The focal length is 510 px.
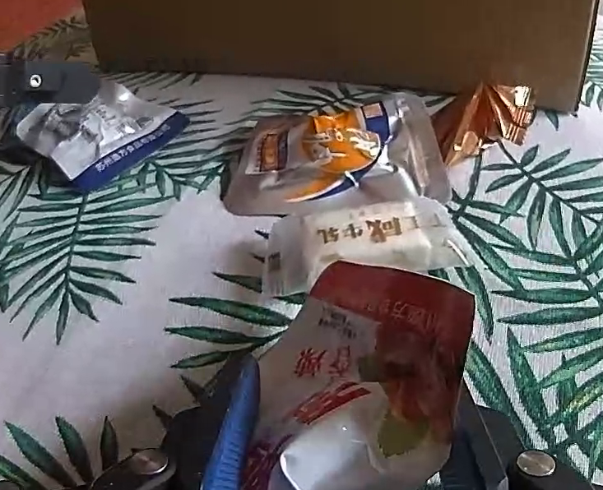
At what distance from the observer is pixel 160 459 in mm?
79

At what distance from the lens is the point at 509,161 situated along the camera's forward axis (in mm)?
197

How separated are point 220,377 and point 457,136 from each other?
0.13 meters

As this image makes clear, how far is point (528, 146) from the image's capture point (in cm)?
20.5

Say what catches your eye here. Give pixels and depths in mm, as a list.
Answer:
- silver-orange pouch (337,161): 189 mm
- white packet (361,234): 152 mm
- gold wrapper (484,121): 185 mm

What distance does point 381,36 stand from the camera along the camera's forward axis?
0.24 metres

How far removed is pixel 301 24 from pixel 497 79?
104 millimetres

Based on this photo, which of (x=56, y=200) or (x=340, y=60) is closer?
(x=56, y=200)

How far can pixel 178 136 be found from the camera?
235 mm

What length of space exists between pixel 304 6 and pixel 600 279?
0.19 meters

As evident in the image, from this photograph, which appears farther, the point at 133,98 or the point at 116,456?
the point at 133,98

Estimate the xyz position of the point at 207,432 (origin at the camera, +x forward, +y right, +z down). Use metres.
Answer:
(0.088, -0.018, 0.034)

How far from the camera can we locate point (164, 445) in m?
0.09

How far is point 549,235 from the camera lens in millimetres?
163

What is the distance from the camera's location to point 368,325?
12.0cm

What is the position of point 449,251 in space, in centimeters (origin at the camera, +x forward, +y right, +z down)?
(15.0, 4.5, 0.2)

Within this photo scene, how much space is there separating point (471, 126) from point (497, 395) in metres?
0.11

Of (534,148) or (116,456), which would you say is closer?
(116,456)
